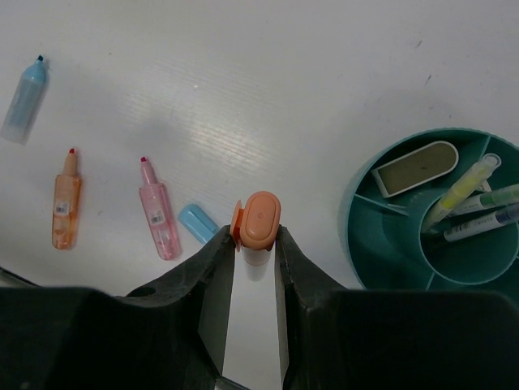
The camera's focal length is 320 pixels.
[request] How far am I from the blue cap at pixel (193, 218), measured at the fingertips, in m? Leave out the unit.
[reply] 0.195
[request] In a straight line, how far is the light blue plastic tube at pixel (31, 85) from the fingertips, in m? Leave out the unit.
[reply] 0.366
